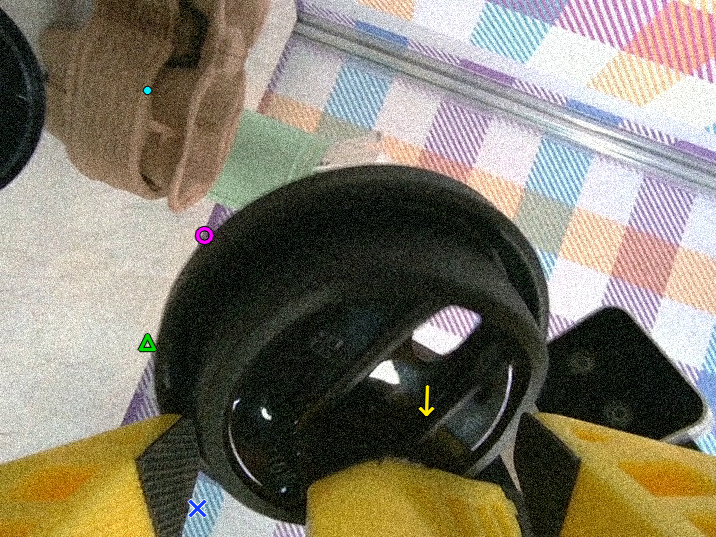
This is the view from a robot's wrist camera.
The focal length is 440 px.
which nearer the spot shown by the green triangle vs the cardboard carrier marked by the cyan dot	cardboard carrier marked by the cyan dot
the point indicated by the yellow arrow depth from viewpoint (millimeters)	93
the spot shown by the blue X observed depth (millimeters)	664
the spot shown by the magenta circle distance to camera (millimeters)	642
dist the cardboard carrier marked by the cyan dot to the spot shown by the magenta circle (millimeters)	418
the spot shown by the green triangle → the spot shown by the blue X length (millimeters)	281
